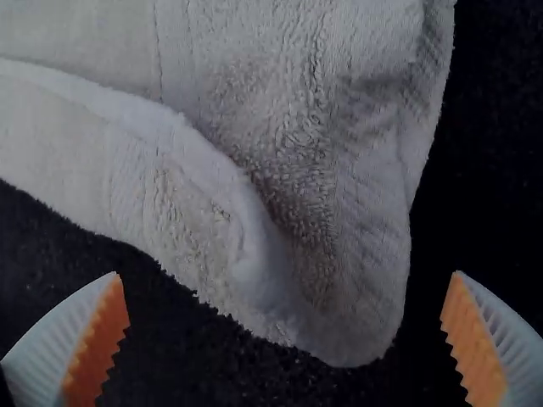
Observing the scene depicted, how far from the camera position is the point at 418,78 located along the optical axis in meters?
0.101

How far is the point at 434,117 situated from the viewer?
0.104m

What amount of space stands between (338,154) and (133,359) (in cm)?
13.3

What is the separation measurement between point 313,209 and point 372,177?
16 mm

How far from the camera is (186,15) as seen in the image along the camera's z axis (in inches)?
4.82

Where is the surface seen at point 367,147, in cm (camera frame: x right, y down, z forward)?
(2.0, -1.5, 10.3)

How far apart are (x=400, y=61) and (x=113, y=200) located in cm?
9.4

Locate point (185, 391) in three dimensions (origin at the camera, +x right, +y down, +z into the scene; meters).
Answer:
(-0.036, 0.071, 0.170)

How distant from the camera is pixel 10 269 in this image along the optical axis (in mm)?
233

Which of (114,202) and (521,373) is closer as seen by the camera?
(521,373)

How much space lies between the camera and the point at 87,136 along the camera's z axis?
14.4cm

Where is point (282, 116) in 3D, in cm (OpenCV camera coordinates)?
(0.1, -2.2, 10.5)

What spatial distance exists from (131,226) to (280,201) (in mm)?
49

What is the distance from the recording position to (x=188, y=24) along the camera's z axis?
0.400 ft

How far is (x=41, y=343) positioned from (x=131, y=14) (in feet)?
0.361

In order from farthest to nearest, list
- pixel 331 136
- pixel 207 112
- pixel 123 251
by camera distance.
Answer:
pixel 123 251, pixel 207 112, pixel 331 136

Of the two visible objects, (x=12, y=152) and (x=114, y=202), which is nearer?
(x=114, y=202)

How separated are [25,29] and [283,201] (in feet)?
0.542

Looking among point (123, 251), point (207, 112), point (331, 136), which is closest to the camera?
point (331, 136)

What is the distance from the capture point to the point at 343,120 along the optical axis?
0.101 metres

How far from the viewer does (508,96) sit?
0.099 meters

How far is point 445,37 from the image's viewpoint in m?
0.098

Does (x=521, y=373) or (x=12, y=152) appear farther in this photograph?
(x=12, y=152)
